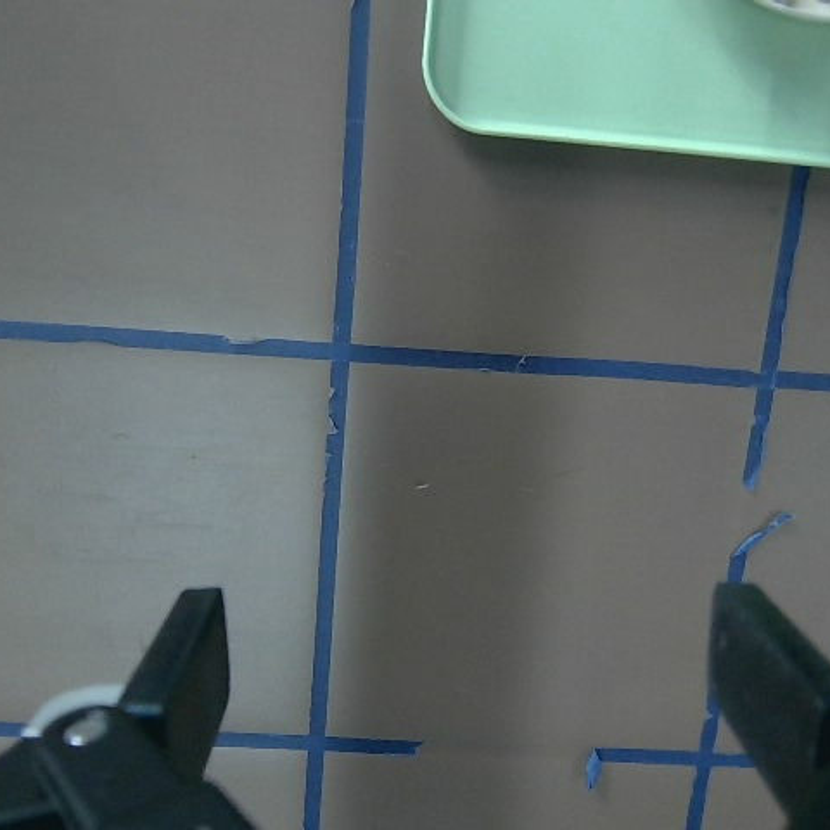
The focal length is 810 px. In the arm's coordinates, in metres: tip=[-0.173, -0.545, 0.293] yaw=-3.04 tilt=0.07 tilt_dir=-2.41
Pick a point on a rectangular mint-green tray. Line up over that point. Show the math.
Rectangular mint-green tray: at (734, 78)
Spot straight below the gripper: (411, 396)
Gap right in the picture ≈ 0.169 m
Gap up in the picture ≈ 0.164 m
Picture right, in the arm's axes = (cos(yaw), sin(yaw)) = (cos(-3.04), sin(-3.04)) = (-0.995, -0.101)
Picture up, in the arm's axes = (-sin(yaw), cos(yaw)) = (0.101, -0.995)
Move = gap right × picture right + gap up × picture up = 0.169 × (-0.995, -0.101) + 0.164 × (0.101, -0.995) = (-0.152, -0.180) m
Goal = tip + move = (-0.173, -0.545) + (-0.152, -0.180) = (-0.325, -0.725) m
Length of the move = √((-0.152)² + (-0.180)²) = 0.236 m
Lined up already (within 0.02 m)? 0.236 ≥ 0.02, so no
